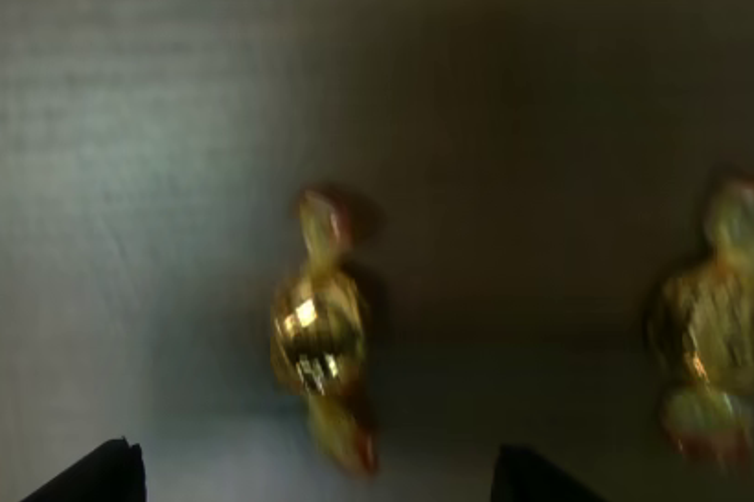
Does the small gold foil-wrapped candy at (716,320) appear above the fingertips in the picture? Yes.
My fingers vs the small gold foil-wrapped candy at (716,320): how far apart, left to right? 3.0 in right, more or less.
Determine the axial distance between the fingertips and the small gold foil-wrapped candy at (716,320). 1.0 in.
